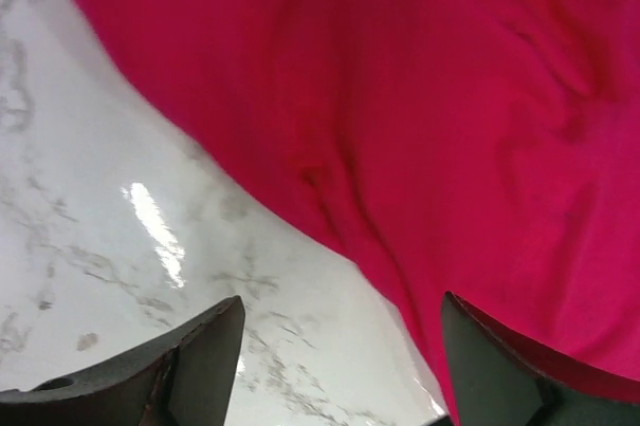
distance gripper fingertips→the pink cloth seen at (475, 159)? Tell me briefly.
Measured from the fingertips, the pink cloth seen at (475, 159) is 0.117 m away.

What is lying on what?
The pinkish-red cloth is lying on the white marble-patterned surface.

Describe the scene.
A wrinkled, bright pinkish-red cloth lies across a white surface with grey marble-like veining. Two dark gripper fingers reach in from the bottom edge of the photo. Light reflects off the glossy surface on the left.

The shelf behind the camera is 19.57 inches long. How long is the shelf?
19.57 inches

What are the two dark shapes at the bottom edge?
Gripper fingers

